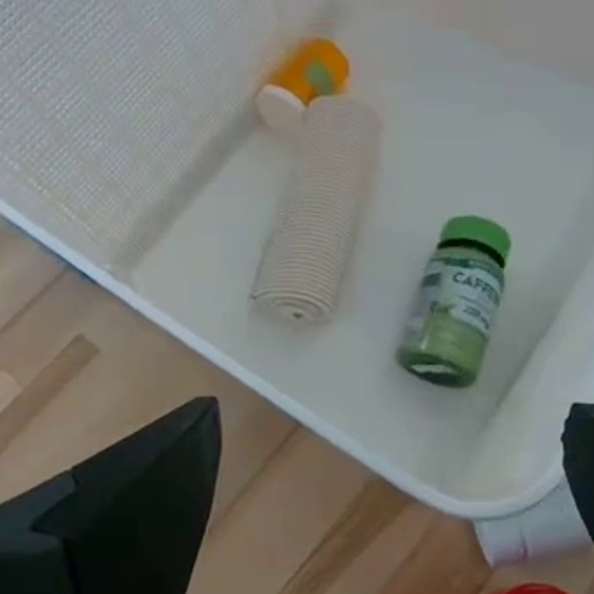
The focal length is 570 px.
Vertical direction in the photo, the green bottle to the beige roll: up.
The photo shows the green bottle, relative to the beige roll, on the right.
